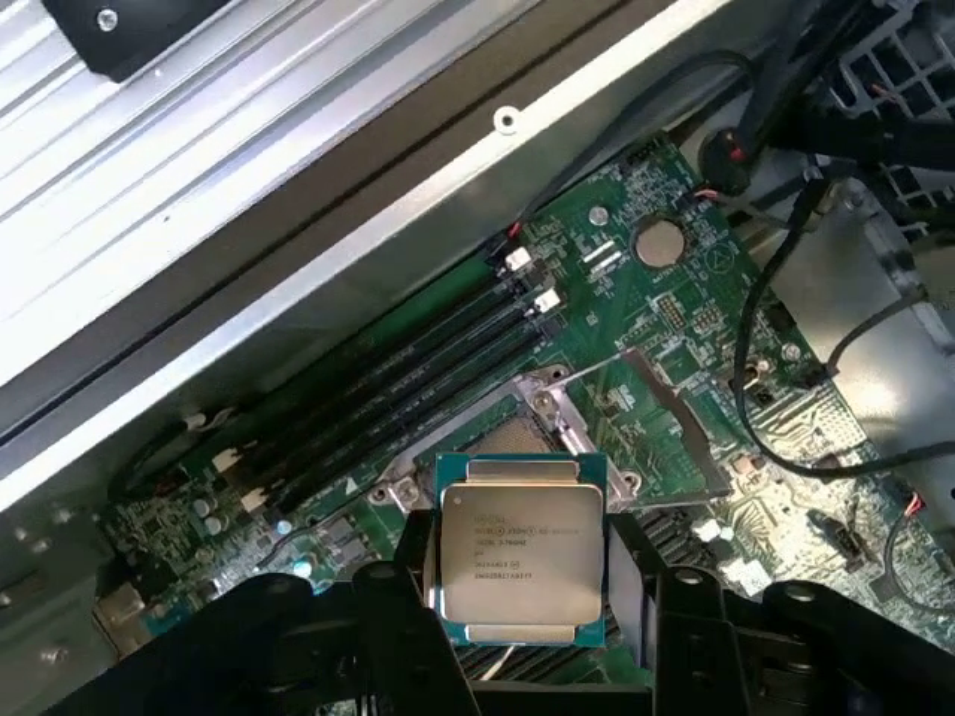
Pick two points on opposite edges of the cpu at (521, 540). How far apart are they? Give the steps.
Physical span ≈ 4.4 cm
Edge pixels: (521, 455), (521, 642)
Span in pixels = 642 - 455 = 187 px
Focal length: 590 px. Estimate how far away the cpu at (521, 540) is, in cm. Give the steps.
Depth = focal length · physical span / span in pixels = 590 · 4.4 / 187 = 13.9 cm
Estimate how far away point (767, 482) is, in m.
0.254
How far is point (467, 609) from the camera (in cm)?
14.1
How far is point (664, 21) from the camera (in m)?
0.100
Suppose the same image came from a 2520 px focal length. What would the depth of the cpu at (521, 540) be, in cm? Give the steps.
Depth = focal length · physical span / span in pixels = 2520 · 4.4 / 187 = 59.3 cm
